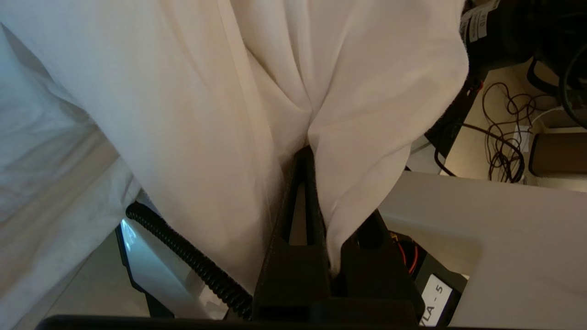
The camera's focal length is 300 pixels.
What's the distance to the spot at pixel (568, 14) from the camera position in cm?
27.9
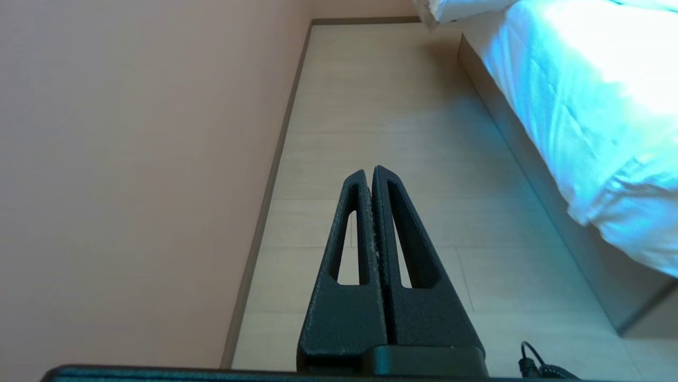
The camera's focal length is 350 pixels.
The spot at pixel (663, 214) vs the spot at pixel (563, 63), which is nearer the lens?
spot at pixel (663, 214)
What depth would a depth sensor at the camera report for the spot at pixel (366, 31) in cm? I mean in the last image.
219.3
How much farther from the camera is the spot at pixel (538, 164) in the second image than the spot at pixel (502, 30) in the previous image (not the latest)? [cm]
73.7
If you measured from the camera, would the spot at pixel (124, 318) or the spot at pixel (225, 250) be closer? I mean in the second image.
spot at pixel (124, 318)
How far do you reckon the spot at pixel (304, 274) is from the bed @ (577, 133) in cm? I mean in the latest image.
68.1
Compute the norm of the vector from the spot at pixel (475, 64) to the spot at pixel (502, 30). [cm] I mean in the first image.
5.7
